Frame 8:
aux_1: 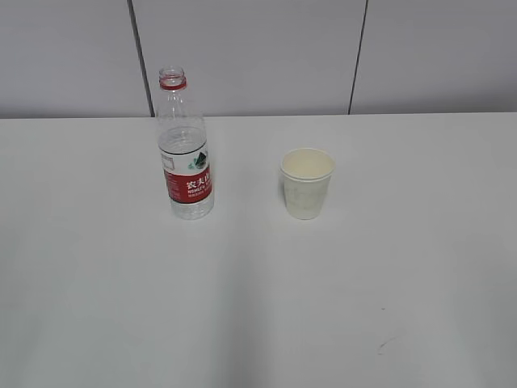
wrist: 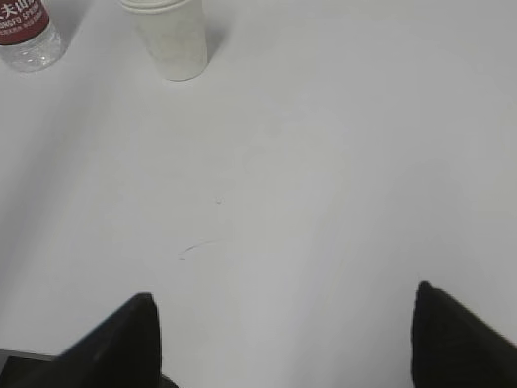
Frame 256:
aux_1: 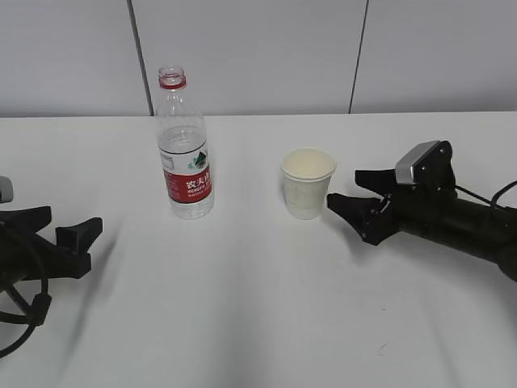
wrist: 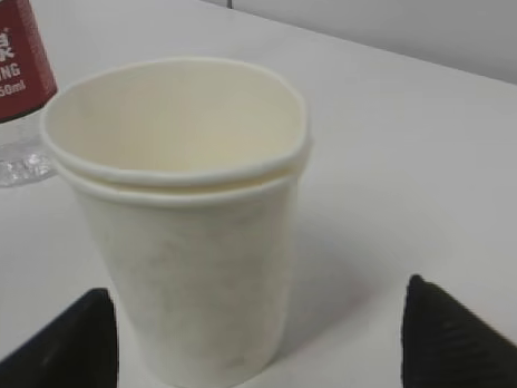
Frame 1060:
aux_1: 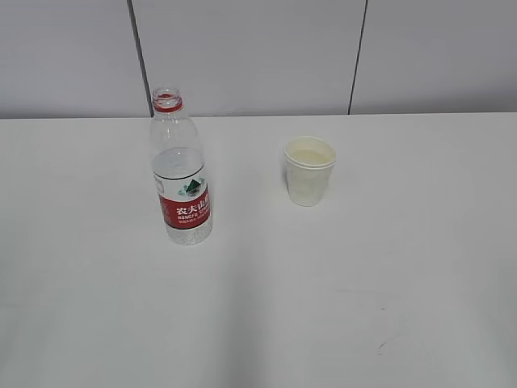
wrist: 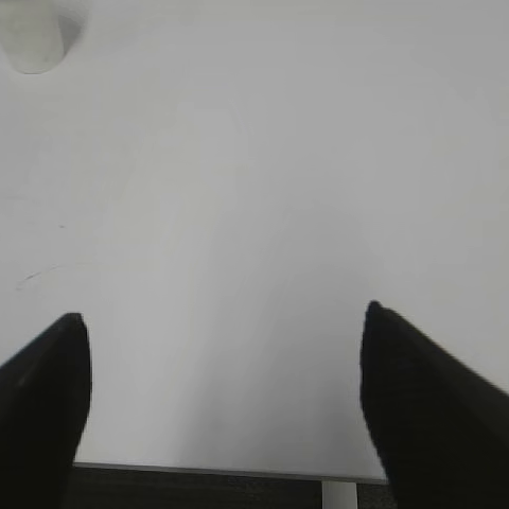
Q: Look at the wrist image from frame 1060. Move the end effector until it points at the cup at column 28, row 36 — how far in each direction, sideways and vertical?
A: left 16.4 cm, then up 4.2 cm
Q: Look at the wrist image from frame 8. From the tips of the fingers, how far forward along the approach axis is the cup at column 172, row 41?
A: 37.8 cm
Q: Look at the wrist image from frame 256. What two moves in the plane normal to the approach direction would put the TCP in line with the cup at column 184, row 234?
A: left 1.9 cm, then up 0.8 cm
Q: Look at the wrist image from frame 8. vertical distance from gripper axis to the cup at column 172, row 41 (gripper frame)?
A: up 3.7 cm
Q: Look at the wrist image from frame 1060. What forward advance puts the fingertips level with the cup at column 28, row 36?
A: 39.2 cm
